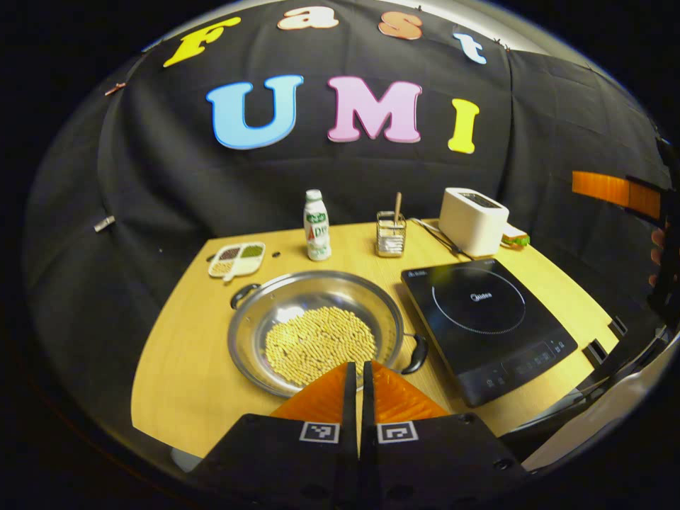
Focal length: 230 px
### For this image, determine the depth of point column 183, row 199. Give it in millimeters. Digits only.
659

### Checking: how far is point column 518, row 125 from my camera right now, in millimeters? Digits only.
580

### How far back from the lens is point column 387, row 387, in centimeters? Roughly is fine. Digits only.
10

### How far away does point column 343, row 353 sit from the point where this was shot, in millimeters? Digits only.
341

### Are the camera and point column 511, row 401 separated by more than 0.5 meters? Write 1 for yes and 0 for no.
0

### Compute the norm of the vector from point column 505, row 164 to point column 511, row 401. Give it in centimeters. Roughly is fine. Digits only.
116

